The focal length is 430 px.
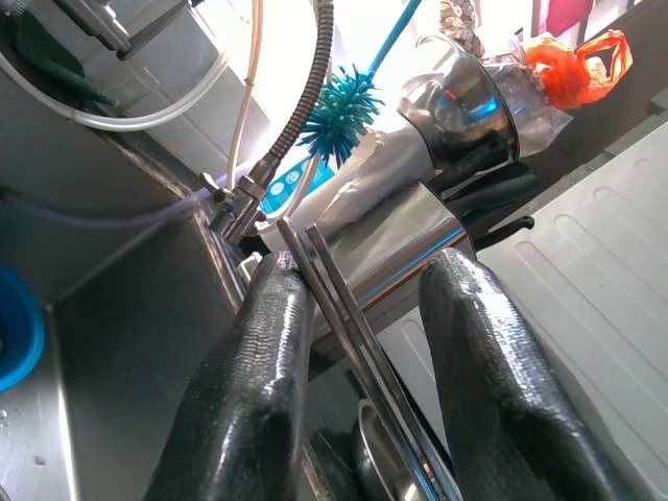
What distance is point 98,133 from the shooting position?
373mm

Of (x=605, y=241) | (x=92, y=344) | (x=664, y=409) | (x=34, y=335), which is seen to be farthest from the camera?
(x=605, y=241)

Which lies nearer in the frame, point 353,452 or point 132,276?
point 353,452

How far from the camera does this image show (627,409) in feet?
1.917

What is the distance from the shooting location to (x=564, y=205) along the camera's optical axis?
72.0 cm

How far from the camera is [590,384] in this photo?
609 mm

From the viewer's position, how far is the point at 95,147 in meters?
0.379

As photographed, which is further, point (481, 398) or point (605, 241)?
point (605, 241)

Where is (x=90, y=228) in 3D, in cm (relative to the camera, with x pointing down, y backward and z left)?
(-2.6, -43.3, 26.4)

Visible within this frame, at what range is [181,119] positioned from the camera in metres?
0.447

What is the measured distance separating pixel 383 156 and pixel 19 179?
36.0 centimetres

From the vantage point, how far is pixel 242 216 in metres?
0.328

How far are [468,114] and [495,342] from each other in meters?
0.472

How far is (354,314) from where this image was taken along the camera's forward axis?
98 mm

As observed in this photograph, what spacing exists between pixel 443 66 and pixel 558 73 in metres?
0.127

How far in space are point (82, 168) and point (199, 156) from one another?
0.434 ft

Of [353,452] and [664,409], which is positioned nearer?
[353,452]

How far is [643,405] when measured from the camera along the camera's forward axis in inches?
22.88

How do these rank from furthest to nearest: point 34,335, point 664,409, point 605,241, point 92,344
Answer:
point 605,241
point 664,409
point 92,344
point 34,335

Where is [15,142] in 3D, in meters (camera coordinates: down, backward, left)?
(-0.092, -0.340, 0.270)

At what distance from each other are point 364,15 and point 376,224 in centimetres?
26.2

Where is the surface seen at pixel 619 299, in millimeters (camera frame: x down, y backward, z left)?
(73, -639, -439)

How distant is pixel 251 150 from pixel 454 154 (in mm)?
250
